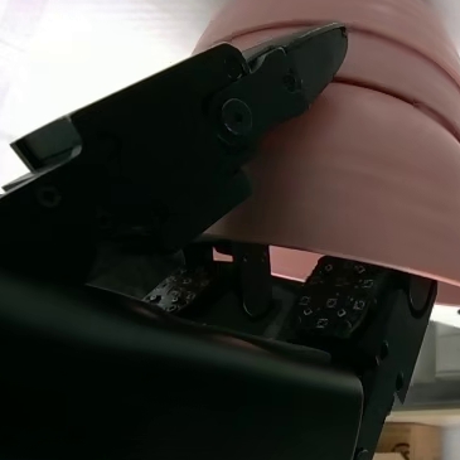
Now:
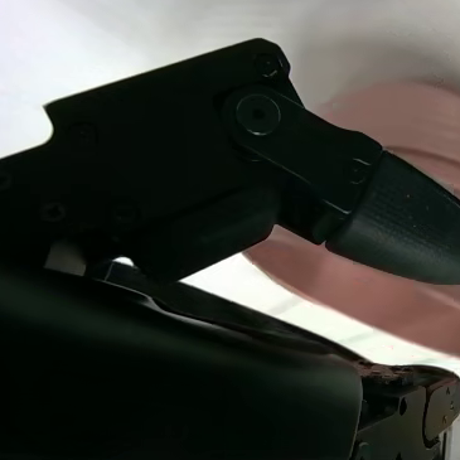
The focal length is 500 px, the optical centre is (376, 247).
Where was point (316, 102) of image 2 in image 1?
out of view
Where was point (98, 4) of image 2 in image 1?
out of view
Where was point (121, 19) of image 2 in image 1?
out of view
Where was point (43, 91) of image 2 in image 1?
out of view
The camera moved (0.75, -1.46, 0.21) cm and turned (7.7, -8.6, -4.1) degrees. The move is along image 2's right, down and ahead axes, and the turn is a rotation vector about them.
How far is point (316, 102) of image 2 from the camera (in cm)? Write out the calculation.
Same point in image 1: out of view, so can't triangulate
Depth by eye ≈ 23.3 cm
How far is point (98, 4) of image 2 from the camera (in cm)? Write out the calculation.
Same point in image 1: out of view, so can't triangulate
Depth by eye ≈ 20.3 cm
